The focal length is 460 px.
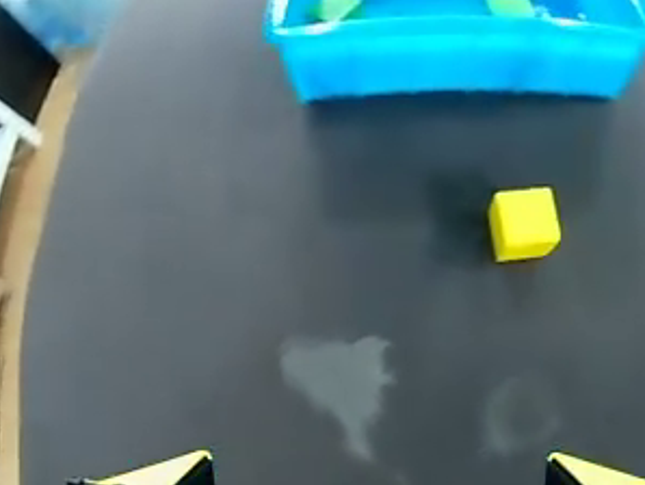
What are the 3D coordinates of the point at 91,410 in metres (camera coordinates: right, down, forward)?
(-0.160, 0.107, 0.267)

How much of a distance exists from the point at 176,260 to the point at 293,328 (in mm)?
92

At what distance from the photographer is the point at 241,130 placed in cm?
30.8

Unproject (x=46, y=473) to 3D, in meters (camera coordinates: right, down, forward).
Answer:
(-0.210, 0.159, 0.259)

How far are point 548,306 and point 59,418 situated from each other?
0.331 m

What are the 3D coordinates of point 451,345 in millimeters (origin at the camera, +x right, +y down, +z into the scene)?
(69, 55, 234)

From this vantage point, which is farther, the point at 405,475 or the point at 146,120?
the point at 146,120

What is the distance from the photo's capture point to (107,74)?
0.365m

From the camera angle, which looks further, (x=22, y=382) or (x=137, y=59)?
(x=137, y=59)

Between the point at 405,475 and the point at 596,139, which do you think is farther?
the point at 596,139

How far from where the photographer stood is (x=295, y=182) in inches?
11.22

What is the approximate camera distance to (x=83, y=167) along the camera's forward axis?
33.3 cm

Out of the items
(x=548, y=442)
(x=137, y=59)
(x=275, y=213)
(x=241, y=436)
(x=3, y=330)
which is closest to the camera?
(x=548, y=442)

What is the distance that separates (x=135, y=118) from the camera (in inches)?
13.25

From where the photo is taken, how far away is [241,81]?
32.4 cm

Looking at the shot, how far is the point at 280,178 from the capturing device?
0.288m

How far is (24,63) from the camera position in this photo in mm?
1289

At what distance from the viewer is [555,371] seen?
217 mm

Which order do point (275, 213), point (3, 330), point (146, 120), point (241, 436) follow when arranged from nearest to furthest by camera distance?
1. point (241, 436)
2. point (275, 213)
3. point (146, 120)
4. point (3, 330)

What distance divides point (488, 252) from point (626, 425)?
0.428 ft

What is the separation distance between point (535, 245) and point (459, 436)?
109mm

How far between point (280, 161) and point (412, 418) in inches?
6.98

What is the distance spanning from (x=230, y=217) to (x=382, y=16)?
7.27 inches
